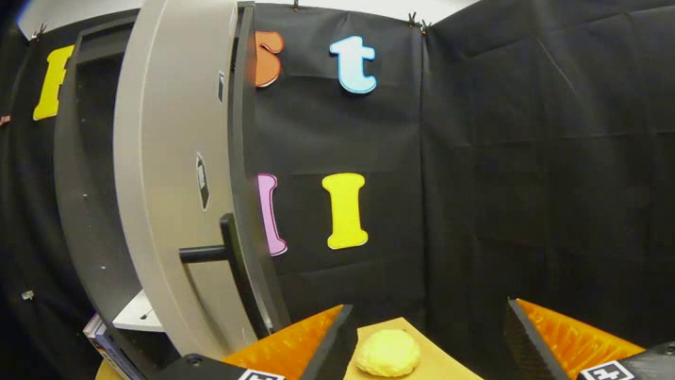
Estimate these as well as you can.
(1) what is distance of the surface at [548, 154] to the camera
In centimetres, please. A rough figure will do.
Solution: 58 centimetres
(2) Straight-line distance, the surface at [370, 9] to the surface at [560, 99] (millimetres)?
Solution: 860 millimetres
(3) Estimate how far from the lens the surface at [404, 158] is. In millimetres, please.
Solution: 1090 millimetres
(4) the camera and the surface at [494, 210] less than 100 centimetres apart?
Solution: yes
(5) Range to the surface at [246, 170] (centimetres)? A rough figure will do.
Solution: 43 centimetres
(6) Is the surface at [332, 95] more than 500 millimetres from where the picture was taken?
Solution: yes
